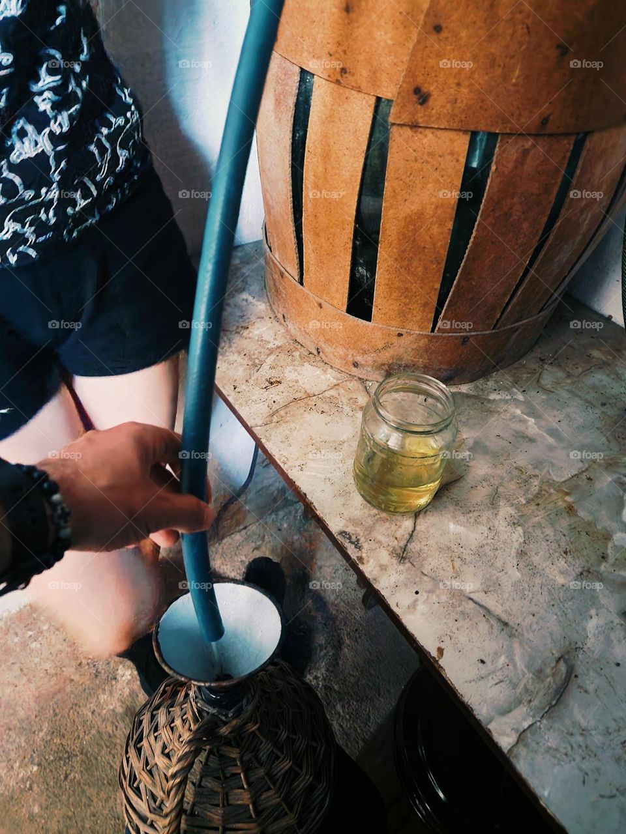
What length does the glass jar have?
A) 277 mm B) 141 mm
B
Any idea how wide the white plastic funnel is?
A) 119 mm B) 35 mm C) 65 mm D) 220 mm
A
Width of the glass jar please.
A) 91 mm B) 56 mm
A
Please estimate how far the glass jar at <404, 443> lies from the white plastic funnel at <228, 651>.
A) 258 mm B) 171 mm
A
